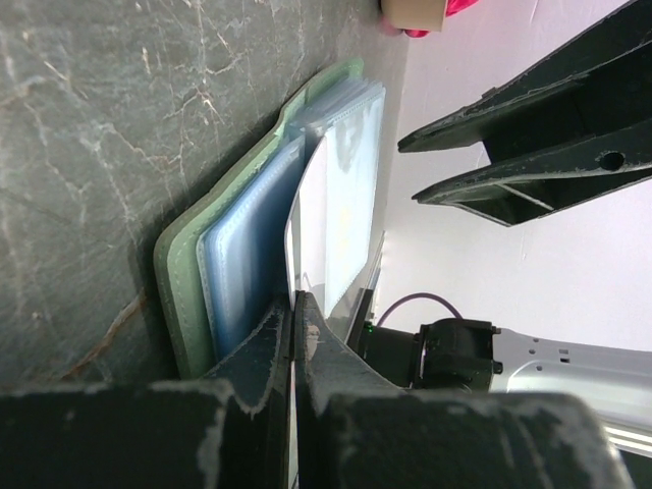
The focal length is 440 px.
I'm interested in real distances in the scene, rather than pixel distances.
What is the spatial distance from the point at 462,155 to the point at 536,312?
0.301 metres

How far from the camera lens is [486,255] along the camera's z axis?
0.753 m

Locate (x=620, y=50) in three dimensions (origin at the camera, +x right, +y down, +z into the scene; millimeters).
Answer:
(128, -84, 199)

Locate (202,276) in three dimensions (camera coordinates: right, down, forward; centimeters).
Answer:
(-2.6, 0.7, 9.2)

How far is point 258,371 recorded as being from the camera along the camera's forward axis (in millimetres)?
81

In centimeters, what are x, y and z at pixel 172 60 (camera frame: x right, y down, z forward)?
(-2.8, -3.4, 7.9)

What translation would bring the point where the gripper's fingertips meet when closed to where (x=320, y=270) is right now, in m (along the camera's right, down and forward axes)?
(0.009, -0.009, 0.030)

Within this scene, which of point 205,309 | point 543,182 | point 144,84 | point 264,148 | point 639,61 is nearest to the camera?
point 144,84

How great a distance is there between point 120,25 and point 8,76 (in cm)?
2.2

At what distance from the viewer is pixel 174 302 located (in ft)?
0.277

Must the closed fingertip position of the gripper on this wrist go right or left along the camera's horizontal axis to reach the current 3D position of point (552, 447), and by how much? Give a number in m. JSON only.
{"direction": "right", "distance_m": 0.027}

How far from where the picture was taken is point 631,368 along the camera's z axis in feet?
1.421

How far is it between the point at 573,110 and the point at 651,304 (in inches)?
25.81

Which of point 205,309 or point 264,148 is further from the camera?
point 264,148

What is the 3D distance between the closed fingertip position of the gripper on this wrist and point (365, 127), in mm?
78

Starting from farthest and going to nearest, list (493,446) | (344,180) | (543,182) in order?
(543,182) > (344,180) > (493,446)

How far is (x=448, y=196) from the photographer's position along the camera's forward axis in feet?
0.682

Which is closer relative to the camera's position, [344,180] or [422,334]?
[344,180]

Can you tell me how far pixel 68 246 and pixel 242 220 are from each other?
0.045 meters

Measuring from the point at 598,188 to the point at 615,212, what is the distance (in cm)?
55.5

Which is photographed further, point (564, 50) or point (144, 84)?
point (564, 50)

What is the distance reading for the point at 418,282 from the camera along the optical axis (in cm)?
80.1

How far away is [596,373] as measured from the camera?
1.423 ft

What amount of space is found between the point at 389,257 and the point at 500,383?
1.220 ft

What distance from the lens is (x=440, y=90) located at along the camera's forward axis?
0.673 m

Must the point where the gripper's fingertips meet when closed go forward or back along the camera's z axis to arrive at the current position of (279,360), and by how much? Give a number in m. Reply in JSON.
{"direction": "back", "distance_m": 0.061}

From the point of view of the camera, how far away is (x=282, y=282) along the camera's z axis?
0.147m
